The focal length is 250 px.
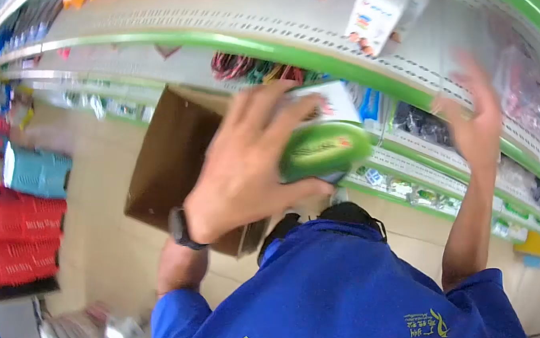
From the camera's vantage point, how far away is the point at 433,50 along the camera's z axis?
359 mm

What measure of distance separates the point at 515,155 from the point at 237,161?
0.567 metres

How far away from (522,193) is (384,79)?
0.877 m

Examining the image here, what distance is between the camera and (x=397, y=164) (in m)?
1.031

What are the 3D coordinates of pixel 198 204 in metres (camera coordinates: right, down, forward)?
(-0.071, 0.034, 0.230)

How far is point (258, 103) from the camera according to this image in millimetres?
228

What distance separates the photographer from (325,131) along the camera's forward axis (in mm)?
238

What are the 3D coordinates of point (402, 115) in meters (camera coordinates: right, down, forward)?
(0.372, -0.162, 0.616)

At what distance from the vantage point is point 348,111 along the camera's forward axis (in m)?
0.250

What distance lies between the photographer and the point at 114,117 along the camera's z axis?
1.821 m

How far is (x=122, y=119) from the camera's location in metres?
1.808

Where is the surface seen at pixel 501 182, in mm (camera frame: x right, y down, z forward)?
(898, 29, 640)

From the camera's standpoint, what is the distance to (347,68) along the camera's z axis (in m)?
0.378

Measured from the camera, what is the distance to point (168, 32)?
424 mm

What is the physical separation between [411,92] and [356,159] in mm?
256
